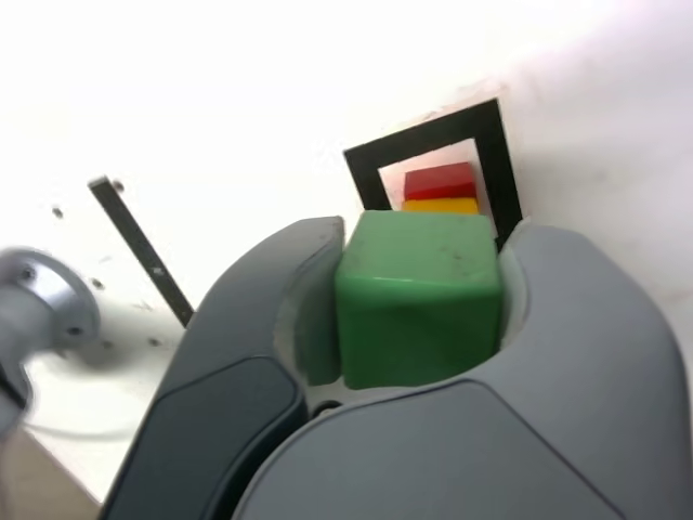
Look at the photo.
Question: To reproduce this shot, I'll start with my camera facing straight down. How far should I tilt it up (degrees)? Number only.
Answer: 30

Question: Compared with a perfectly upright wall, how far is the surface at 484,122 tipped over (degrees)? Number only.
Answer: 89

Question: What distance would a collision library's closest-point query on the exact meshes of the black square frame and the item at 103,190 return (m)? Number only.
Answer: 0.17

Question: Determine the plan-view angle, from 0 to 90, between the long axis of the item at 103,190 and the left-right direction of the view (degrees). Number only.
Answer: 68

